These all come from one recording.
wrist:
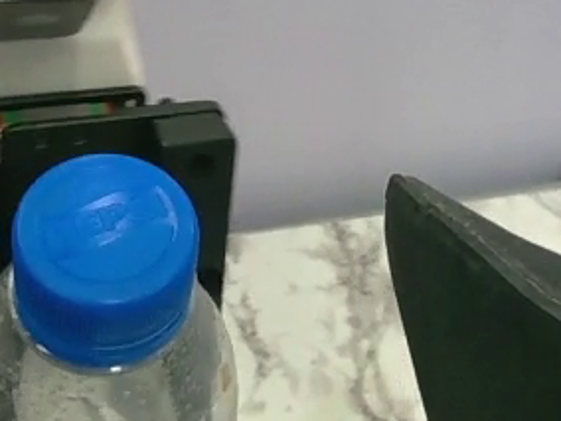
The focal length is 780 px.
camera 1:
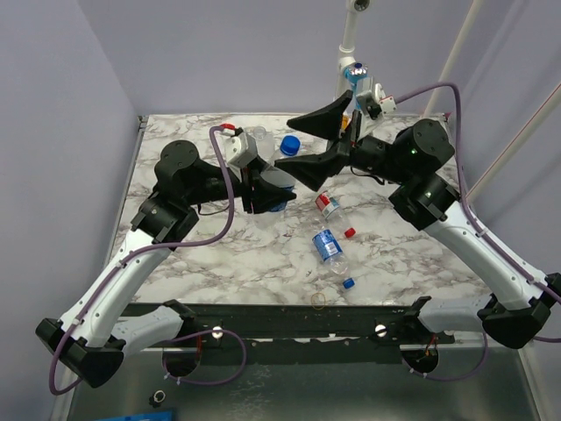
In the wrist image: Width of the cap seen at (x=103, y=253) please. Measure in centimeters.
2.8

